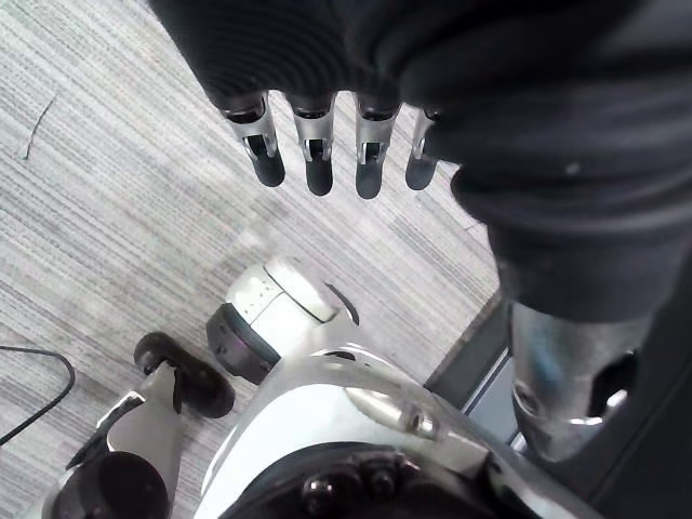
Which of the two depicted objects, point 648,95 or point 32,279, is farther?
point 32,279

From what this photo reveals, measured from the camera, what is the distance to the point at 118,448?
297 mm

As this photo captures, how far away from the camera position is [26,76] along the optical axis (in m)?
0.454

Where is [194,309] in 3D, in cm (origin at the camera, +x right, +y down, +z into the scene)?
(-26.3, 6.5, 53.1)

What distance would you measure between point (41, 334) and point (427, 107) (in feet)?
2.148

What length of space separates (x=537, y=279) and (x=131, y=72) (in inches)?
24.68

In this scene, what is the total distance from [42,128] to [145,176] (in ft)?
0.480

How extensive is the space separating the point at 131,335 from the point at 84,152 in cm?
28.0

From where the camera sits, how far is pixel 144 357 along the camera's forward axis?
0.492m

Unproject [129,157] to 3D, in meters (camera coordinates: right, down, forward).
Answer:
(-0.341, -0.168, 0.492)

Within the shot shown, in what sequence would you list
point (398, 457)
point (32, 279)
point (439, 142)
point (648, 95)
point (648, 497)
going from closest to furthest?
point (648, 95), point (439, 142), point (398, 457), point (32, 279), point (648, 497)

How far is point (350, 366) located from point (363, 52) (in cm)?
11.6

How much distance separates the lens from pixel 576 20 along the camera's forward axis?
43 mm

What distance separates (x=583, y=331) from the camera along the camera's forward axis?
76 mm

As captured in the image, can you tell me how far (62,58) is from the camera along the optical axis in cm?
46.2

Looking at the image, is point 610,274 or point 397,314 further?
point 397,314

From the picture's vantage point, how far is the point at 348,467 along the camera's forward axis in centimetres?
8.7

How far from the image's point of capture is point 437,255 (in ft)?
2.037

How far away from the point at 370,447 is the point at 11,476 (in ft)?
2.370

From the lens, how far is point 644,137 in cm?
4.8

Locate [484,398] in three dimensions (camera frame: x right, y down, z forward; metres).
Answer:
(0.202, 0.203, 0.519)

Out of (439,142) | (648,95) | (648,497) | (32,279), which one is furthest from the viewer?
(648,497)

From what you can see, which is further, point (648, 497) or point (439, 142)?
point (648, 497)
